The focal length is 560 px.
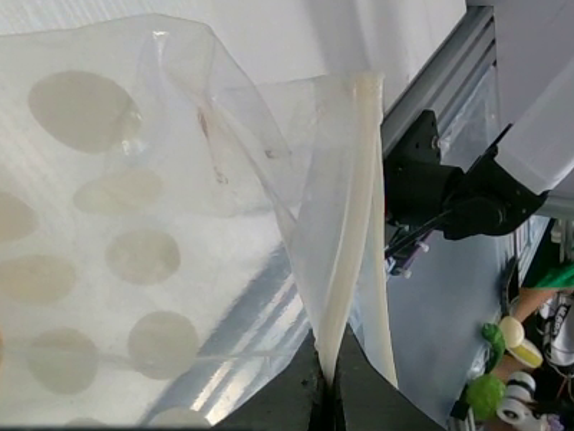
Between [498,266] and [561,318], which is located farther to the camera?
[561,318]

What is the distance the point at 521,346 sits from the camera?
960mm

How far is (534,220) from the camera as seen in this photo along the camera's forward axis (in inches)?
42.21

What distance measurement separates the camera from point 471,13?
2.255 ft

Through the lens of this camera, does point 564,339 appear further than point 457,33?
Yes

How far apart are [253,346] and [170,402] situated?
7.9cm

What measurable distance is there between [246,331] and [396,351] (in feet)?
0.915

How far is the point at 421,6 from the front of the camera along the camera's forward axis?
0.554 metres

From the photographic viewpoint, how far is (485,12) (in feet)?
2.272

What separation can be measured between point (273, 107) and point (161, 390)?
0.204 m

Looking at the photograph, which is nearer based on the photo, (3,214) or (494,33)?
(3,214)

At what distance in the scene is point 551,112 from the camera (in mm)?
398

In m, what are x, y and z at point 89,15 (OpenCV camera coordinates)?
(-0.094, -0.095, 0.285)

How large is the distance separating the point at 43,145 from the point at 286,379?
23.3cm

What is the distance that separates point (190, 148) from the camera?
0.356 meters

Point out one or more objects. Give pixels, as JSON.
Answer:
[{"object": "whitish zipper strip", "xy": [350, 221]}]

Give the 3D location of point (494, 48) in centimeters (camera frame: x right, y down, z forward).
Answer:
(26.9, -21.6, 72.3)

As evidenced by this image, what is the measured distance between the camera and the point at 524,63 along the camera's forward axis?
72.1 centimetres
